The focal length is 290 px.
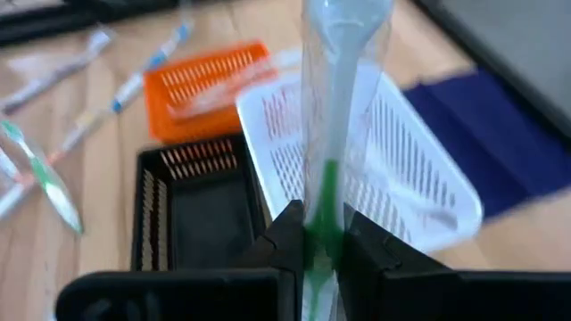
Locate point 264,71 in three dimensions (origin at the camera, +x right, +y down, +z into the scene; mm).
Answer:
(-26, -102, 326)

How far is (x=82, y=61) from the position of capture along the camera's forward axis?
1.452 ft

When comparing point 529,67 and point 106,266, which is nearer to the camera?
point 106,266

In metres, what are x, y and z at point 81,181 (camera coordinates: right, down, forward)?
(-0.240, 0.023, 0.333)

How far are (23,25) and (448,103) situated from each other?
671 mm

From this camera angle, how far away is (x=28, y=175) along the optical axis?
32.8cm

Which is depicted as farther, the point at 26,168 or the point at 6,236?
the point at 26,168

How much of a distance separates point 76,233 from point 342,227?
12.90 inches

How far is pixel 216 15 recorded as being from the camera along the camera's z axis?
49.5 centimetres

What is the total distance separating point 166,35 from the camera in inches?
18.61

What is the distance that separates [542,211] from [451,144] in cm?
10.7

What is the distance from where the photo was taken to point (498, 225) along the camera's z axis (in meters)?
0.284

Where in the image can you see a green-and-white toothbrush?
(332, 106)

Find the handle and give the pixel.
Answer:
(323, 209)

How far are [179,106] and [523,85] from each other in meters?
0.433

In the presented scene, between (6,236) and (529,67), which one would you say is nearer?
(6,236)

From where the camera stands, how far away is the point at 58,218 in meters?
0.309

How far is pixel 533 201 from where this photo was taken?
0.961 ft

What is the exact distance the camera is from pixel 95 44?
45.6cm
